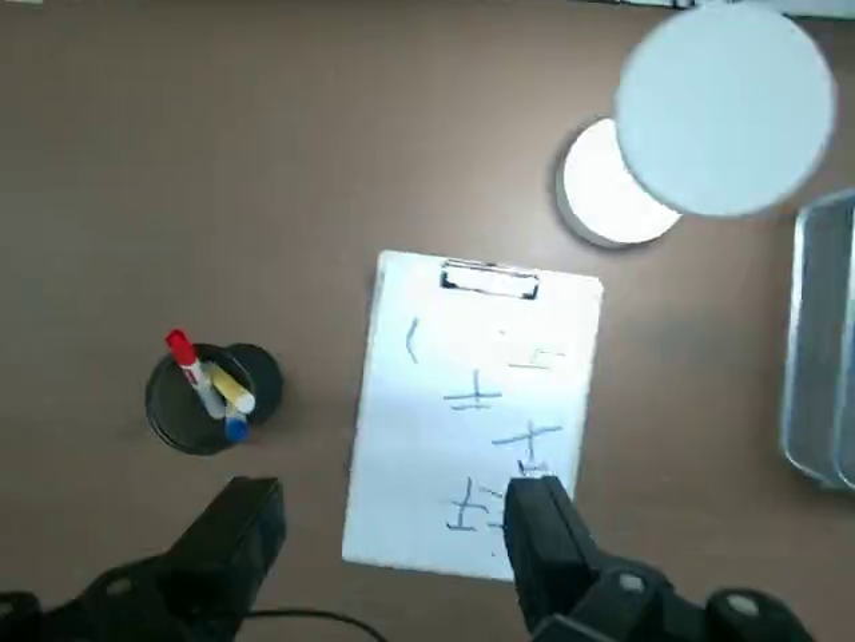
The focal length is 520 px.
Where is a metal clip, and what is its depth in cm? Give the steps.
Position in the image: (492, 278)
Opposite edges: (440, 272), (539, 287)
Size in pixels = √((539 - 440)² + (287 - 272)²) = 100 px
True size ≈ 9.8 cm
Distance = focal length · true size / size in pixels = 520 · 9.8 / 100 = 51.0 cm
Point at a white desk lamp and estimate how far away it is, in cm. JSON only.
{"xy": [722, 122], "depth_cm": 28.5}
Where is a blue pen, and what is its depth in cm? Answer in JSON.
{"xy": [234, 430], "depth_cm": 38.3}
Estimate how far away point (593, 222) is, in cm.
47.4
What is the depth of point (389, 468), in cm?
50.8
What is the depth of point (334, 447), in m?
0.51
